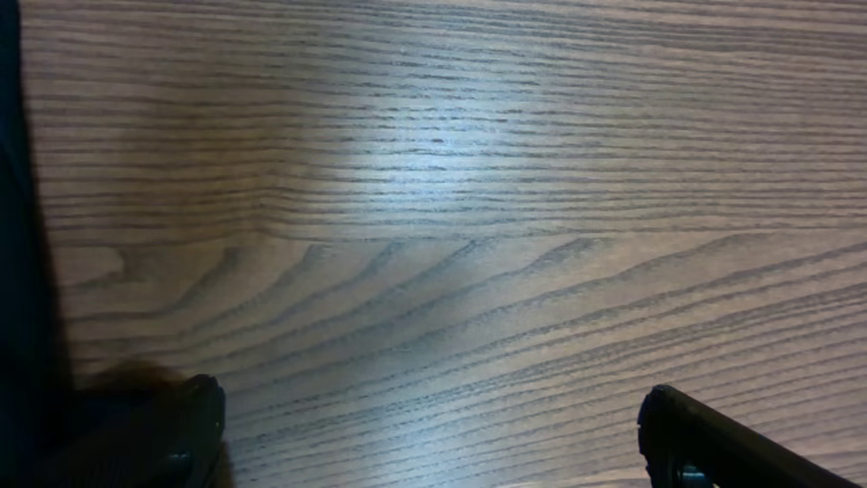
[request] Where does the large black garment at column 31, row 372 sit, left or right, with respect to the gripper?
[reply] left
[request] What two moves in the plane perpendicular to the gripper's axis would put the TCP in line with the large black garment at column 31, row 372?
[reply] Left by 5.2in, down by 1.1in.
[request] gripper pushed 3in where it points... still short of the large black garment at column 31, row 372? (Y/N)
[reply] N.
